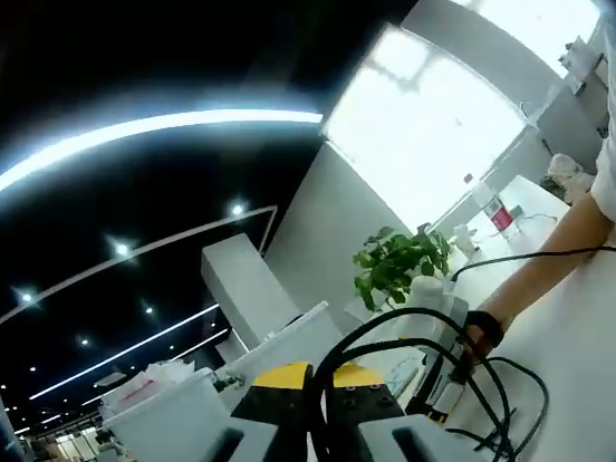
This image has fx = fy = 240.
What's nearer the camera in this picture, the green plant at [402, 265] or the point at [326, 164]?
the green plant at [402, 265]

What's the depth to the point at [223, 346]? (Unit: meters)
about 4.790m

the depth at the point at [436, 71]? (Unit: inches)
about 67.6in

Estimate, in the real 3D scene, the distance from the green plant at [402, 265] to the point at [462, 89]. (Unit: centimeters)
about 205.8cm

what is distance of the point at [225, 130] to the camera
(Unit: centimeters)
about 231.1cm

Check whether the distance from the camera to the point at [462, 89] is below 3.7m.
yes

